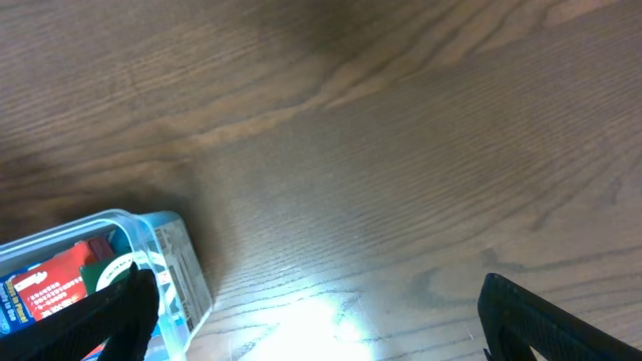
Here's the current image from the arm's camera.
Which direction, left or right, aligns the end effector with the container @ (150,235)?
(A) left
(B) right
(A) left

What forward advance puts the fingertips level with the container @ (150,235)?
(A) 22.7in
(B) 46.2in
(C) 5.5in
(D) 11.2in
(C) 5.5in

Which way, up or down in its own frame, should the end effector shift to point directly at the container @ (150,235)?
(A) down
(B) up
(A) down

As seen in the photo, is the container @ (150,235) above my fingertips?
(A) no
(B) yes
(B) yes

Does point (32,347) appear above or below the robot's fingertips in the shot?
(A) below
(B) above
(A) below

